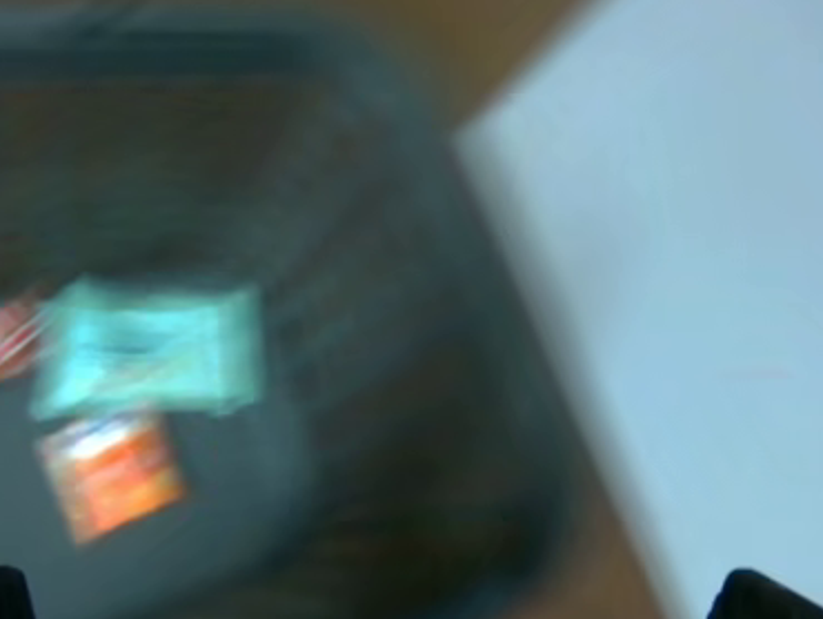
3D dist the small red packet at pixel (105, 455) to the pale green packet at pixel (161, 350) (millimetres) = 84
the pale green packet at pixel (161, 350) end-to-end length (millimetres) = 153
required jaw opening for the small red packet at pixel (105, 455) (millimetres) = 76
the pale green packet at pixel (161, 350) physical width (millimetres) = 83
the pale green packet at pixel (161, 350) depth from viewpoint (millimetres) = 520
